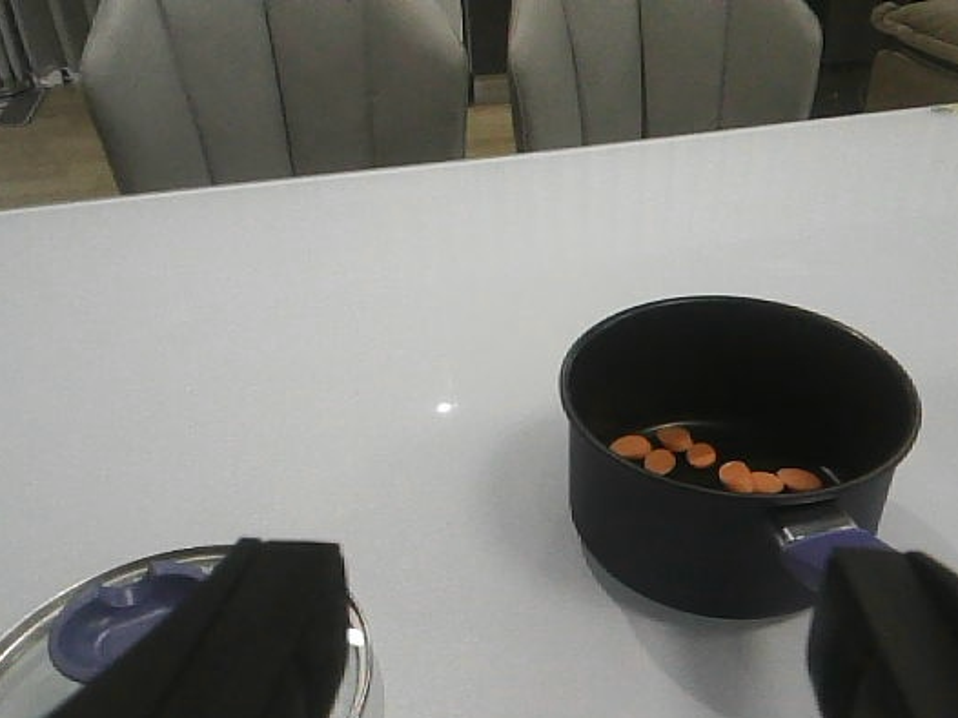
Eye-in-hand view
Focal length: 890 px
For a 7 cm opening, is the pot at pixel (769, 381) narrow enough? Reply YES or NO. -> NO
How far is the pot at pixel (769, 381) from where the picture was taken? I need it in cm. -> 49
